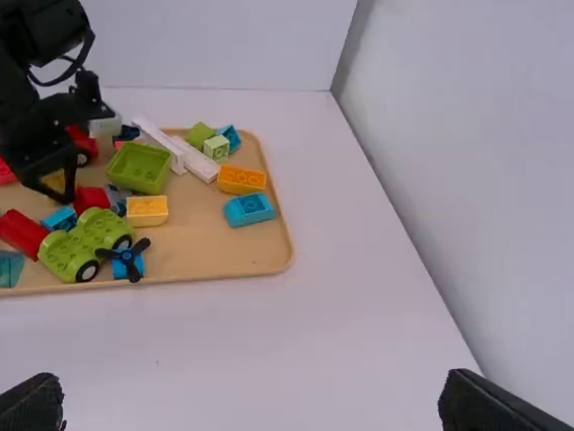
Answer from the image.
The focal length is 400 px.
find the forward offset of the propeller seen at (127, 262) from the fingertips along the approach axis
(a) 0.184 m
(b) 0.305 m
(b)
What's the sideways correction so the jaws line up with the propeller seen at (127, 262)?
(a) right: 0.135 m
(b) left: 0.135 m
(b)
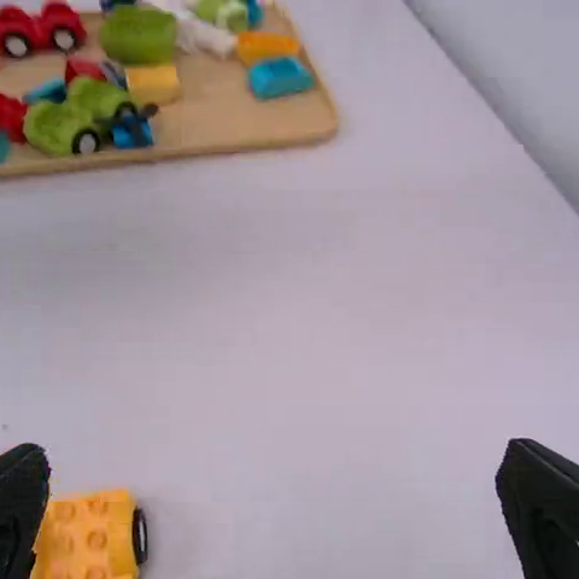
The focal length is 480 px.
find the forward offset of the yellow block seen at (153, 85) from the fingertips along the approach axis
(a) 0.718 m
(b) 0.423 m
(b)
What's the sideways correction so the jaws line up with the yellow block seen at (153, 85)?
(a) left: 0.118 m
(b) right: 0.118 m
(a)
